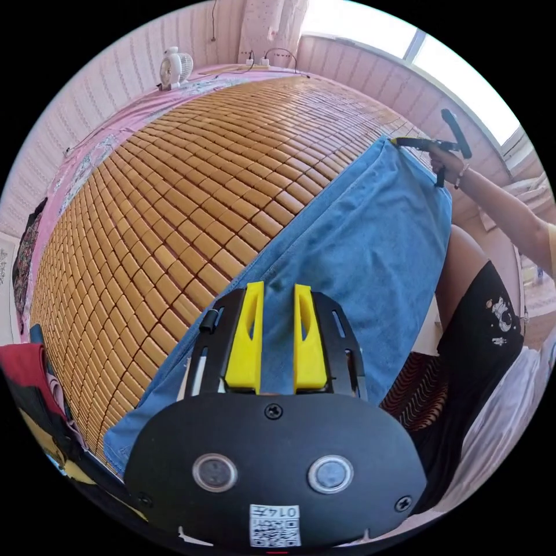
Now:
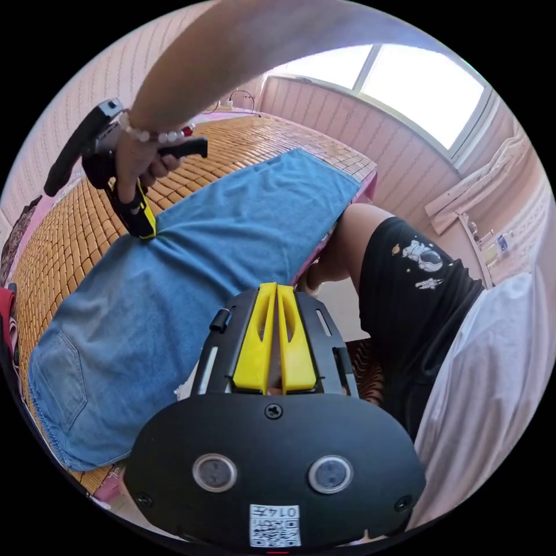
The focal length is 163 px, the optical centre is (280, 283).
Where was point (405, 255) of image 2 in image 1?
[493, 311]
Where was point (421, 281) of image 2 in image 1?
[496, 337]
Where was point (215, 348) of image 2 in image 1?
on the gripper
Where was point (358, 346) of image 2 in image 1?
[428, 362]
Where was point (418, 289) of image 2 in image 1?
[492, 343]
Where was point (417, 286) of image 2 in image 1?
[493, 340]
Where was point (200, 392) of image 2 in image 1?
on the gripper
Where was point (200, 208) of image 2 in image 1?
[334, 239]
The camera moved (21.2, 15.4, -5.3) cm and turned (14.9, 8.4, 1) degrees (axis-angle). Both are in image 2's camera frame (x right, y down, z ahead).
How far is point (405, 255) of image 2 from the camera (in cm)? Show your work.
In image 1: (493, 311)
Lens distortion: too large to triangulate
Depth by eye ≈ 25.6 cm
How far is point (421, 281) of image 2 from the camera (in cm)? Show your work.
In image 1: (496, 337)
Lens distortion: too large to triangulate
Depth by eye ≈ 22.2 cm
